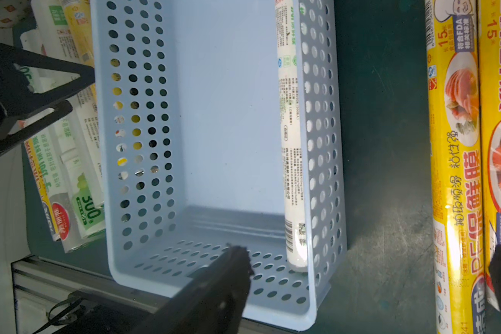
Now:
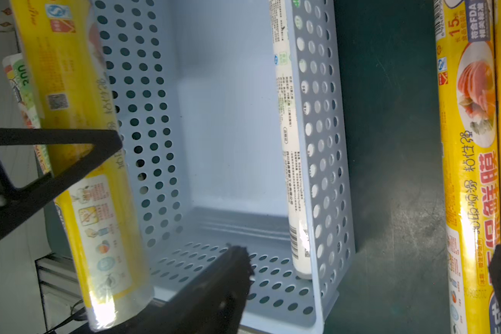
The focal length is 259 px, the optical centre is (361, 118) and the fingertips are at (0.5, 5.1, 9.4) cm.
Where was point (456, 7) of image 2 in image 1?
[444, 21]
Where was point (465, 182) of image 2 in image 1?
[451, 177]
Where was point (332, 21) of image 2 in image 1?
[332, 30]
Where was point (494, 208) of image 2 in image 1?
[477, 202]
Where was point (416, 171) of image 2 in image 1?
[406, 170]
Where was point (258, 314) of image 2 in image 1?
[252, 304]
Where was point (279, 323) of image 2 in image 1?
[272, 311]
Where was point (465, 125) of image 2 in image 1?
[452, 126]
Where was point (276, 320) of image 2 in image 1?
[270, 309]
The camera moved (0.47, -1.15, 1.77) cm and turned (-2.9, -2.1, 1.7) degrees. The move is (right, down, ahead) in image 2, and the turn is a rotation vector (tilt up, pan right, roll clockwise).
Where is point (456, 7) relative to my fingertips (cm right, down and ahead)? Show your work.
Match in image 1: (444, 21)
Lens distortion: small
With the camera's turn undone = (444, 21) rotated by (2.9, 2.1, -1.7) degrees = (453, 2)
Parallax in y = 2 - 7 = -5 px, too small to triangulate
Depth by eye ~ 17.7 cm
Right of the camera ~ 6.4 cm
Down from the camera ~ -7.1 cm
From the fingertips = (right, down, depth) - fingertips = (6.4, -7.1, 17.7) - (0.5, 5.1, 9.4) = (5.9, -12.2, 8.3) cm
Would the fingertips close on that exact spot? no
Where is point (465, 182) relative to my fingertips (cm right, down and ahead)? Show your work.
Match in image 1: (451, 177)
Lens distortion: small
With the camera's turn undone = (451, 177) rotated by (2.9, 2.1, -1.7) degrees = (462, 161)
Parallax in y = 161 - 182 = -21 px
Pixels from centre = 161 - 118 = 43 px
Depth = (focal length * move down - pixels from centre * move ahead) / parallax = (259 * (-1.15) - 43 * 1.77) / (-21) = (-297.85 - 76.11) / (-21) = -373.96 / (-21) = 17.8 cm
Right of the camera ~ 7.1 cm
Down from the camera ~ 4.1 cm
From the fingertips = (right, down, depth) - fingertips = (7.1, 4.1, 17.8) - (0.5, 5.1, 9.4) = (6.6, -1.0, 8.4) cm
Would the fingertips close on that exact spot? no
